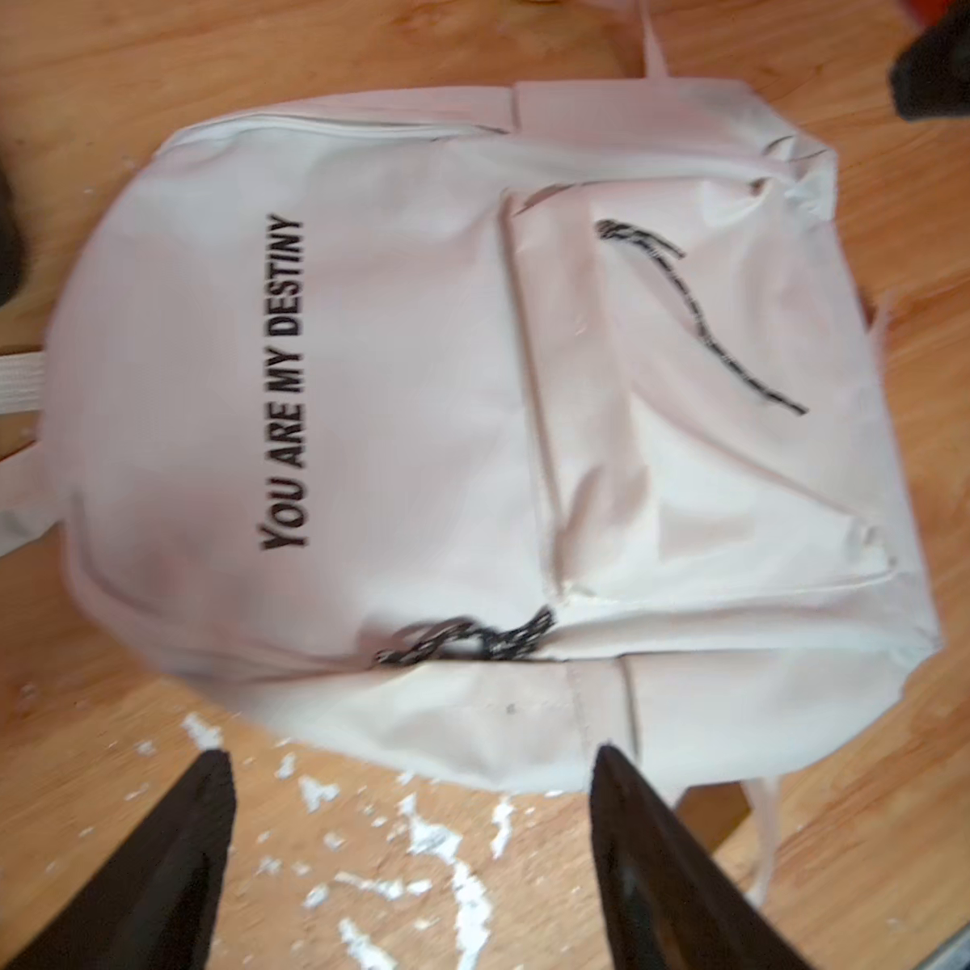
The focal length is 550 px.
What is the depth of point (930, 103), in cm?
14.0
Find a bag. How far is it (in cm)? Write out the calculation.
Pixel: (466, 459)
Edge pixels: (400, 91), (444, 779)
Apparent span = sqrt((444 - 400)^2 + (779 - 91)^2) = 689 px
Real span: about 32.9 cm
Distance from the camera = focal length * real span / apparent span = 550 * 32.9 / 689 = 26.3 cm
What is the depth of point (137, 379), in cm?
22.2
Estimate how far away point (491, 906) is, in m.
0.241
